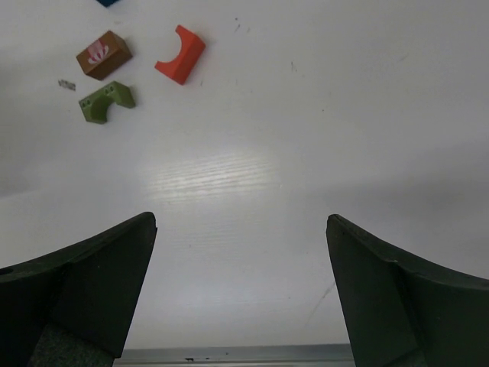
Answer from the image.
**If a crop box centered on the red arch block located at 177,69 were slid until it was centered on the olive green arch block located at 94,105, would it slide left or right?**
Left

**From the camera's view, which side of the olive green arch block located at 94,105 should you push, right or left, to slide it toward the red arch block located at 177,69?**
Left

